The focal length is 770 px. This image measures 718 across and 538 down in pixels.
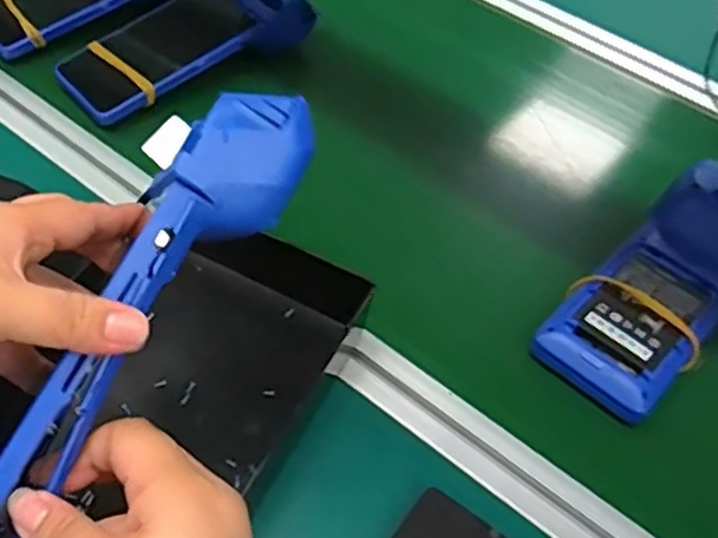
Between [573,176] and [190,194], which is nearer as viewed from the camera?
[190,194]

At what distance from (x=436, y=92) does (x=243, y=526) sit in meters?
0.604

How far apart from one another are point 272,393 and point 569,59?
1.559 ft

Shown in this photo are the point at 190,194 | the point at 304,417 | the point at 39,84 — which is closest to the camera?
the point at 190,194

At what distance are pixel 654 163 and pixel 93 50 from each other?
1.658 ft

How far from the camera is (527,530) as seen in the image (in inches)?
17.04

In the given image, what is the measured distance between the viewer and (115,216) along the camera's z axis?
35.1cm

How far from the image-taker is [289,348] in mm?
481

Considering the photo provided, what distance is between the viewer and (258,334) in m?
0.488

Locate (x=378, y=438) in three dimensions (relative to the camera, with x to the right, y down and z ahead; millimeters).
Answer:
(11, 100, 455)

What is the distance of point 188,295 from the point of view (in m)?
0.503

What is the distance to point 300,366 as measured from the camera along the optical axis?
0.468 metres

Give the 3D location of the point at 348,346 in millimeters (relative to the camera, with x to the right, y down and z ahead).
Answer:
(-7, 50, 492)

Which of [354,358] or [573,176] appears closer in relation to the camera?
[354,358]

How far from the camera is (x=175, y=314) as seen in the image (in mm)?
491

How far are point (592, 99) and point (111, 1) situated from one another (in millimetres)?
447

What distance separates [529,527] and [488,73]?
49.1 cm

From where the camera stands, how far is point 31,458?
289mm

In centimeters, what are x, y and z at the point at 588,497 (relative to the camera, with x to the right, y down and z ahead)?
(13.9, 14.0, 48.4)

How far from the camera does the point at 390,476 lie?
44.2 cm

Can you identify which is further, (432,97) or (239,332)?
(432,97)

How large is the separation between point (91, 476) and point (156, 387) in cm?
14.9

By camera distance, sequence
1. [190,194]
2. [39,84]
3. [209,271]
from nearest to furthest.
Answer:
[190,194]
[209,271]
[39,84]
